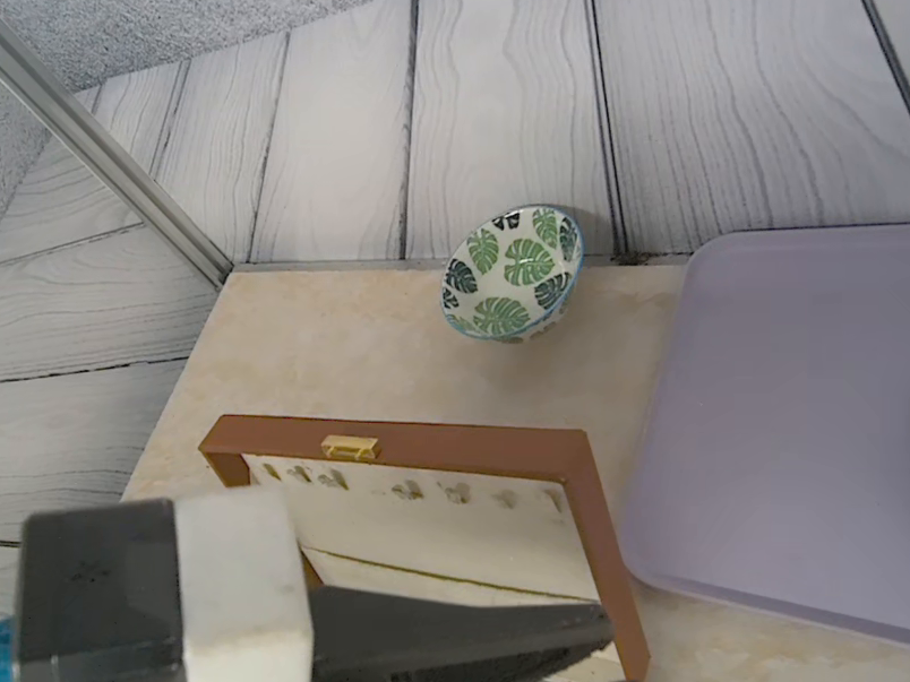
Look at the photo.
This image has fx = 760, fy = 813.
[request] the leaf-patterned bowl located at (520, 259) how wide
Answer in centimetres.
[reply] 10.3cm
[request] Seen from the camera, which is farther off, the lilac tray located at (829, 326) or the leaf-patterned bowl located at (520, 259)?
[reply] It would be the leaf-patterned bowl.
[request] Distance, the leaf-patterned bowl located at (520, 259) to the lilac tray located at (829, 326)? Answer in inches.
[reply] Just about 9.6in.
